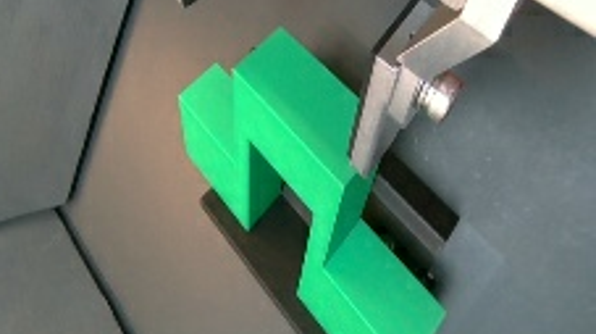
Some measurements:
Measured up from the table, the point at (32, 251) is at 29mm.
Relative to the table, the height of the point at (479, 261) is 0mm.
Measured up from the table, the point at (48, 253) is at 22mm.
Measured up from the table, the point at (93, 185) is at 0mm.
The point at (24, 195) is 32mm above the table.
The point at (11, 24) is 62mm above the table.
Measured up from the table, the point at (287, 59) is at 78mm.
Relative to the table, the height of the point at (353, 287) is 56mm.
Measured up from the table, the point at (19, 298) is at 48mm.
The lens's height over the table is 238mm.
